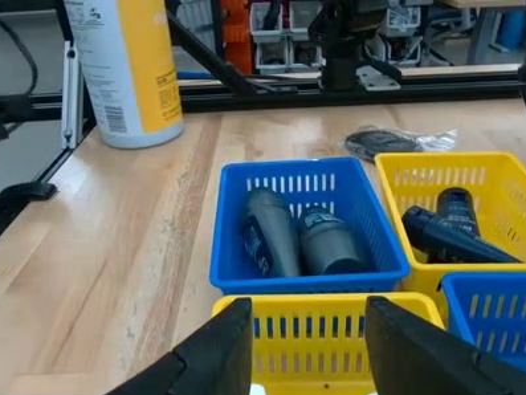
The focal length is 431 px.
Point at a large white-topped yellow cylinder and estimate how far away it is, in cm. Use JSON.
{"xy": [125, 68], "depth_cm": 47.9}
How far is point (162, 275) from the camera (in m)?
0.335
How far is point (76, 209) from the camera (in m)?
0.421
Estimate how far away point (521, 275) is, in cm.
22.9
